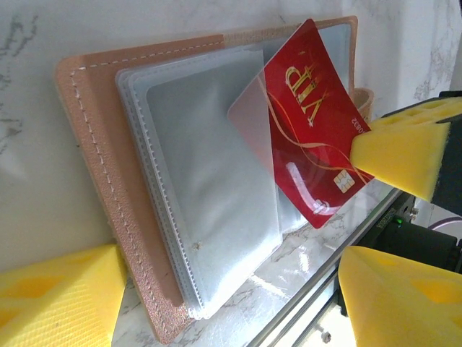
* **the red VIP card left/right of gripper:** Right.
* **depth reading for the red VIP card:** 12.2 cm.
